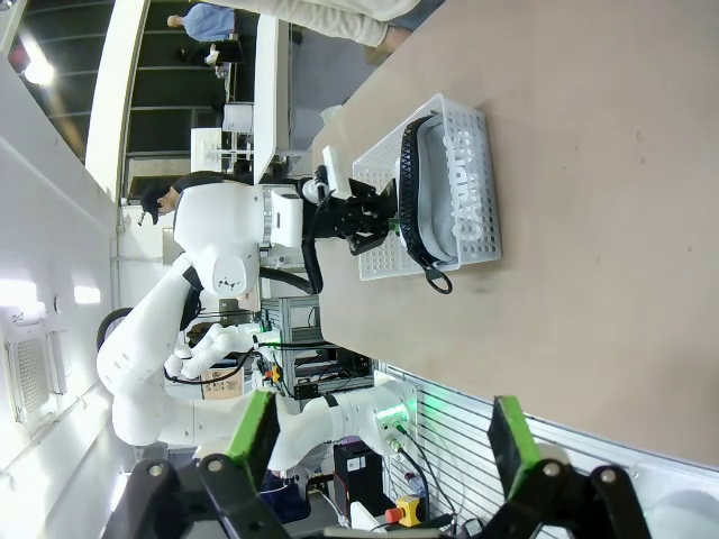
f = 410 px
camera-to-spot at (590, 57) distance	318 millimeters
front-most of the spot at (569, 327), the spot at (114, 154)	the spot at (569, 327)
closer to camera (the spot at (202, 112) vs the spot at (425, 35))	the spot at (425, 35)
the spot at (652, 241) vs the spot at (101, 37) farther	the spot at (101, 37)
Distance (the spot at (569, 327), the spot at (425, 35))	528 millimeters
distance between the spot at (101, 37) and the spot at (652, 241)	5259 millimeters
